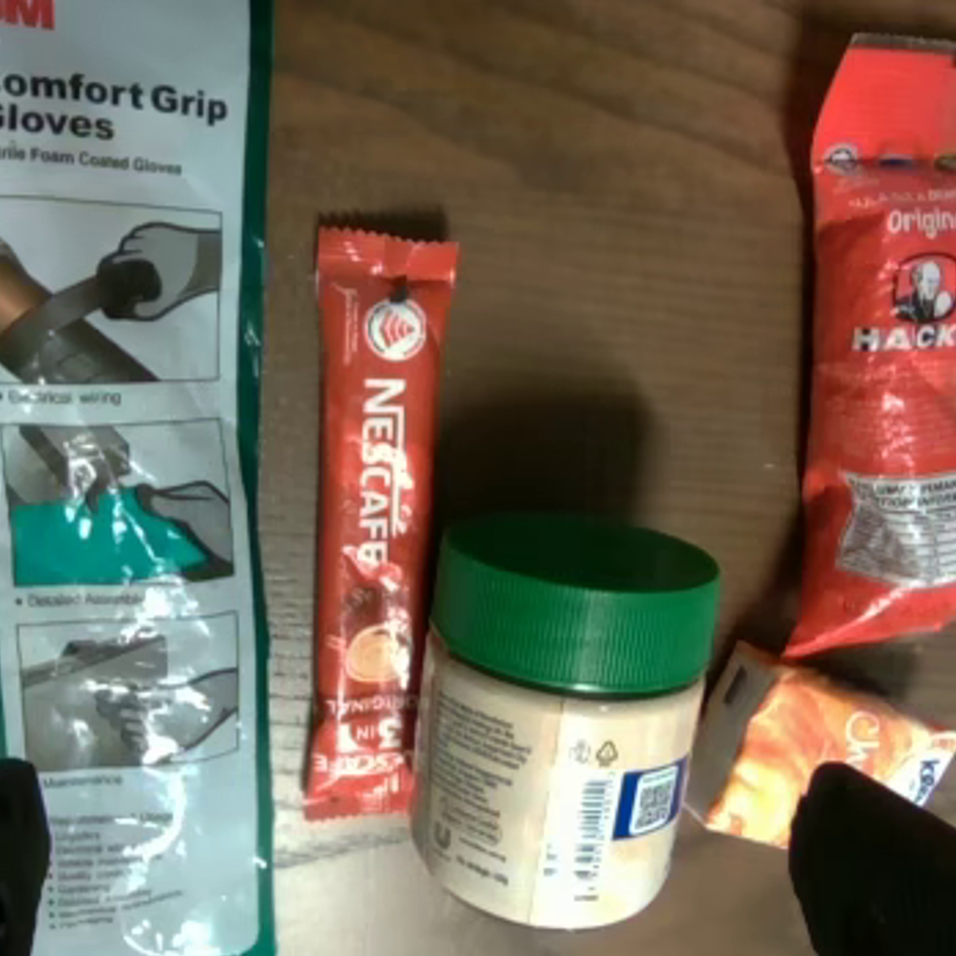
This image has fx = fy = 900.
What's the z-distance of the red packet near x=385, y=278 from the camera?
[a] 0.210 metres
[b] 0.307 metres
a

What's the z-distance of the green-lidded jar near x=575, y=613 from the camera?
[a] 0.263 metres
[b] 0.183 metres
b

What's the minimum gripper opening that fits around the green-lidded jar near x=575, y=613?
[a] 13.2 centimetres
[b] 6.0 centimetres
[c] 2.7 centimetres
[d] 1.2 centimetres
b

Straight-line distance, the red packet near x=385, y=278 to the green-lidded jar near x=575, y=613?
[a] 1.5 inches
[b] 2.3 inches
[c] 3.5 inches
c

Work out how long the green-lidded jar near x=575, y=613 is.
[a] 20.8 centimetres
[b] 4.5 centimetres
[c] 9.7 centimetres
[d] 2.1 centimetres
c

